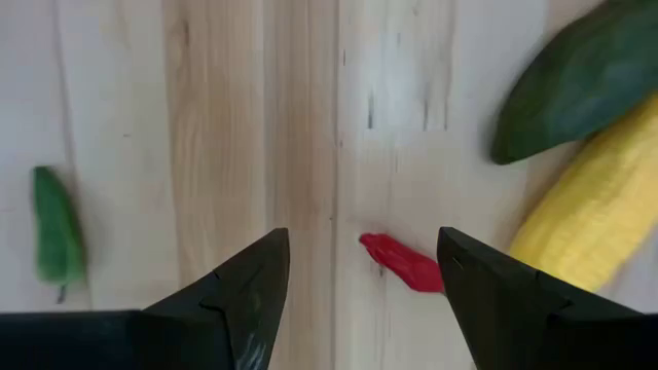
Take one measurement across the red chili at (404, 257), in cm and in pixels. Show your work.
True size ≈ 1.5 cm
Opposite edges: (396, 274), (410, 247)
Size in pixels = sqrt((410 - 396)^2 + (274 - 247)^2) = 30 px
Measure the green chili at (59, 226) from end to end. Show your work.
True size ≈ 6.1 cm
Opposite edges: (58, 176), (62, 298)
Size in pixels = sqrt((62 - 58)^2 + (298 - 176)^2) = 122 px
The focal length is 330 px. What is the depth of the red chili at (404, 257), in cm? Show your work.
Depth = focal length * true size / size in pixels = 330 * 1.5 / 30 = 16.5 cm
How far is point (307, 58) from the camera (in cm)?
15.1
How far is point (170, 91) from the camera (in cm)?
15.0
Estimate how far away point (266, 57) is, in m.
0.150
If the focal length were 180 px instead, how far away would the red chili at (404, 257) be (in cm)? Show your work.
Depth = focal length * true size / size in pixels = 180 * 1.5 / 30 = 9.0 cm
